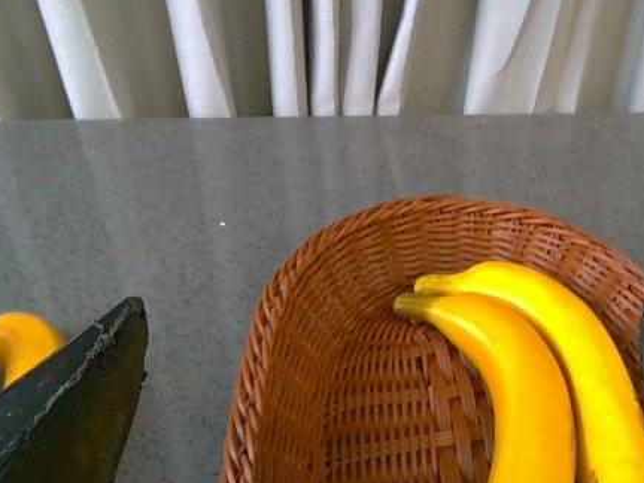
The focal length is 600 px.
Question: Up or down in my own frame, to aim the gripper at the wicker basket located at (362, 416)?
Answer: down

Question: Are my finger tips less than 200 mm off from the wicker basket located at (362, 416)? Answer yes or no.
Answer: no

